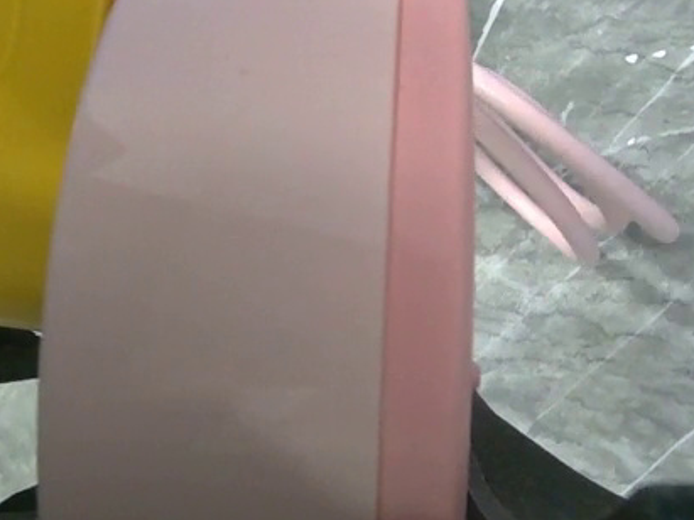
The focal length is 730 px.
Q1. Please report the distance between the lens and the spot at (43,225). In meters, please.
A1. approx. 0.068 meters

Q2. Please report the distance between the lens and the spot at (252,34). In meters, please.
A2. approx. 0.064 meters

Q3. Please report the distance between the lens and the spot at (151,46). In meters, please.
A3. approx. 0.063 meters

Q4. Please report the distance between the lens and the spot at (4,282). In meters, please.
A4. approx. 0.069 meters

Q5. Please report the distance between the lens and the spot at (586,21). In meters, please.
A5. approx. 0.307 meters

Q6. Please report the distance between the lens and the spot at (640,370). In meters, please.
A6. approx. 0.263 meters

